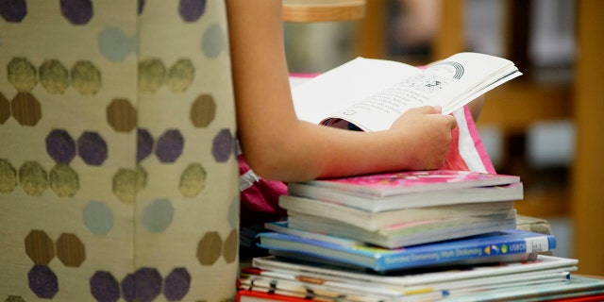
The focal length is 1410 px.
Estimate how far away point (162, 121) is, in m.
1.28
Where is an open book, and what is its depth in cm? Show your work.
Position in the image: (396, 89)
Edge pixels: (294, 106), (517, 70)
Size in the image = sqrt((517 - 294)^2 + (106 - 70)^2) = 226 px
Actual size ≈ 24.3 cm
Depth = focal length * actual size / size in the image = 1410 * 24.3 / 226 = 151.6 cm
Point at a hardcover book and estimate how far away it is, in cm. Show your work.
Position in the image: (413, 252)
Edge pixels: (260, 246), (555, 246)
Size in the image = 555 - 260 = 295 px
Actual size ≈ 27.5 cm
Depth = focal length * actual size / size in the image = 1410 * 27.5 / 295 = 131.4 cm
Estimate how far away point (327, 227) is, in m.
1.34
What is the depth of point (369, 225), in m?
1.28
